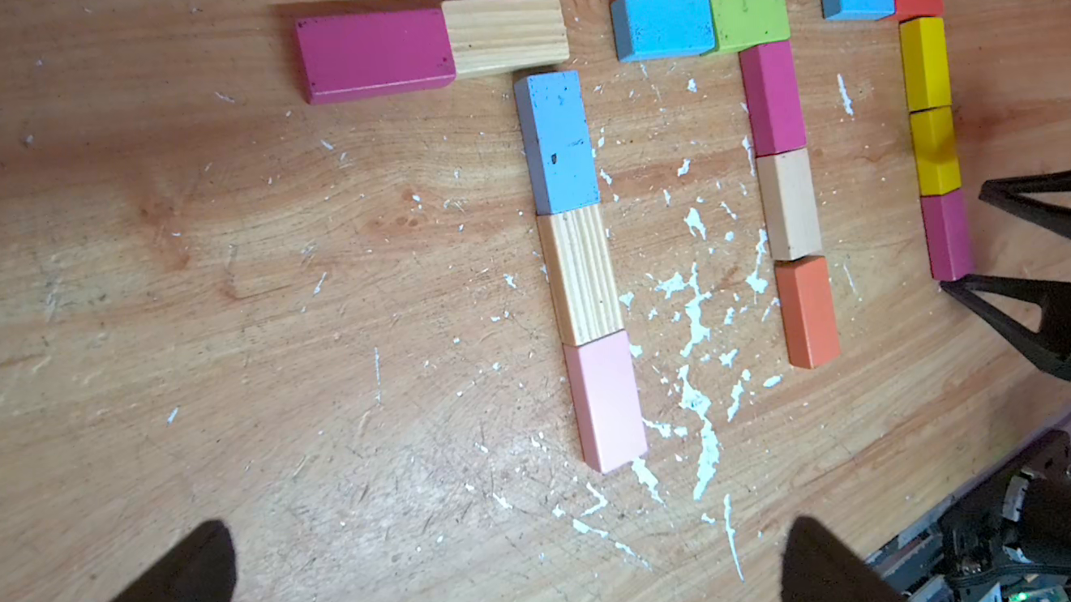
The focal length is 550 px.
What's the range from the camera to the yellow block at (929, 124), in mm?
About 396 millimetres
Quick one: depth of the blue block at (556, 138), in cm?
About 25.3 centimetres
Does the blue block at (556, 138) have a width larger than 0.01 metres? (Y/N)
Y
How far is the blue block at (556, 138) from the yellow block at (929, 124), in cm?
About 32.0 centimetres
